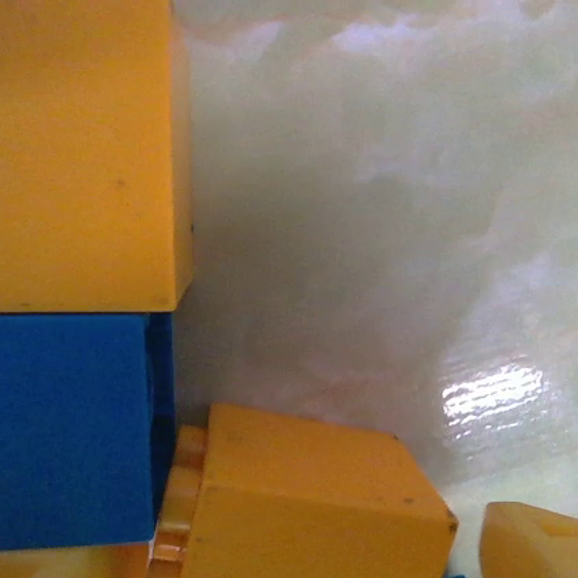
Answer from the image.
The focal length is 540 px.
Q: How far away from the viewer does the yellow brick sit in cm? Roughly is fine.
A: Approximately 7 cm
